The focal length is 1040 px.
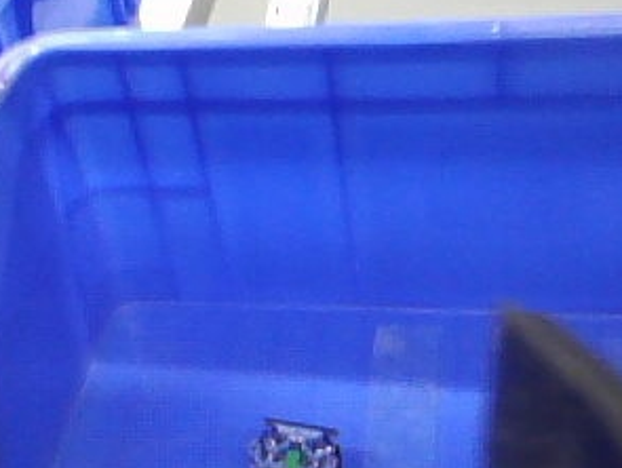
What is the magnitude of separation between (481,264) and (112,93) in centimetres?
18.9

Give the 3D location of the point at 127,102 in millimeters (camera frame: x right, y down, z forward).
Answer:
(-82, -59, 458)

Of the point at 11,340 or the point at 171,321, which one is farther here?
the point at 171,321

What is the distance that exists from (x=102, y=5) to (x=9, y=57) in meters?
0.28

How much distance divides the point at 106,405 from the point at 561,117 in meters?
0.25

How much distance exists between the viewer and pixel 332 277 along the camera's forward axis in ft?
1.70

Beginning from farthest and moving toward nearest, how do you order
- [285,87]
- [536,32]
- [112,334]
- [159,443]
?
[112,334] > [159,443] > [285,87] > [536,32]

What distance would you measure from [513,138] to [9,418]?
24.0cm

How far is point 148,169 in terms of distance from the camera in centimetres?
48.4

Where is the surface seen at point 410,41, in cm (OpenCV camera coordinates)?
(4.0, -7.8, 42.1)

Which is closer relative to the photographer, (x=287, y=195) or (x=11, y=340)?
(x=11, y=340)

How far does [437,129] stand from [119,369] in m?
0.20

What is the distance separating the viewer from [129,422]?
0.49 meters

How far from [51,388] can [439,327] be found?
0.19m

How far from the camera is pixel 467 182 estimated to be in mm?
466

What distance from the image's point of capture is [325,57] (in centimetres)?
43.0

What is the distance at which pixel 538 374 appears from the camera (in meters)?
0.10

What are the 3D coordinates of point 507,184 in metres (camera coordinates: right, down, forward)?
(0.085, -0.022, 0.464)

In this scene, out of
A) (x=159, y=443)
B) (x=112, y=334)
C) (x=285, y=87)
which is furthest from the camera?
(x=112, y=334)

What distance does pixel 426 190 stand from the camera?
47.2cm

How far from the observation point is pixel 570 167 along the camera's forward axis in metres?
0.45

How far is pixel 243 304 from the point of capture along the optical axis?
539mm

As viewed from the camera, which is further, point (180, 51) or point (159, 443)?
point (159, 443)
